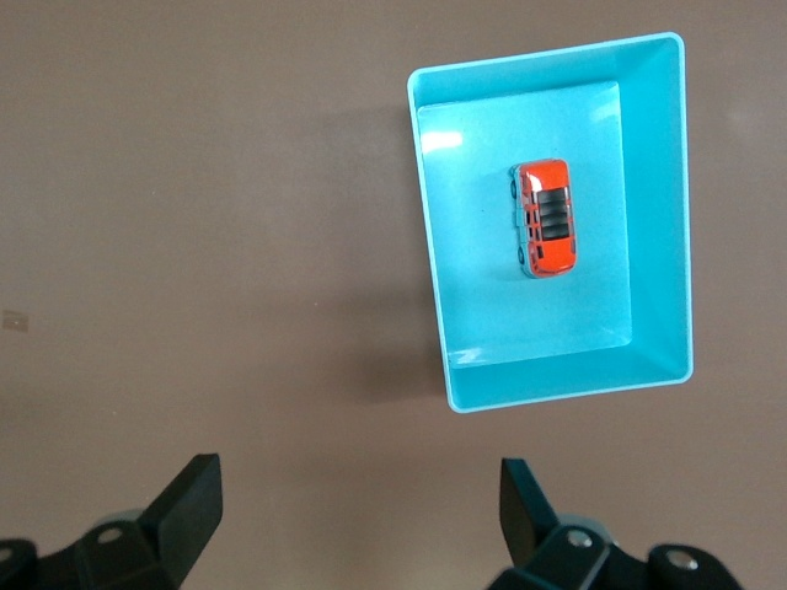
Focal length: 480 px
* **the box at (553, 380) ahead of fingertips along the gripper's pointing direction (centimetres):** 33
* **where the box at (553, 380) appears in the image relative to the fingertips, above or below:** above
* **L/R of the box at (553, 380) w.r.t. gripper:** right
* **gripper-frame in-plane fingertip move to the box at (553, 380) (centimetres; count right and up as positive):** (18, -7)
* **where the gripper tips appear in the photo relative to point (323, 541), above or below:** above
